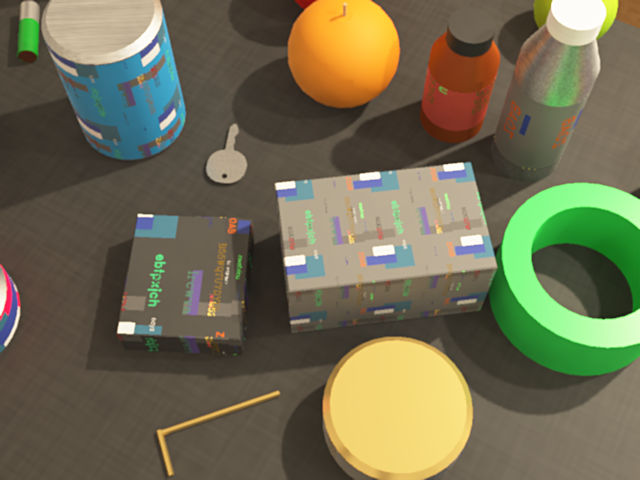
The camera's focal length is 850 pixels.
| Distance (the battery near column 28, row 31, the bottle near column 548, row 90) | 38.5 centimeters. |
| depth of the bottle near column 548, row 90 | 50.5 centimeters. |
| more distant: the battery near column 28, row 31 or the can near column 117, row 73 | The battery. |
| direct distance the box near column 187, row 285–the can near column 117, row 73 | 13.6 centimeters. |
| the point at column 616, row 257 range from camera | 55.4 centimeters. |
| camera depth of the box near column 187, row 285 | 52.2 centimeters. |
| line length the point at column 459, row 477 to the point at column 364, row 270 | 13.3 centimeters. |
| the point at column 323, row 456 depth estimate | 49.9 centimeters. |
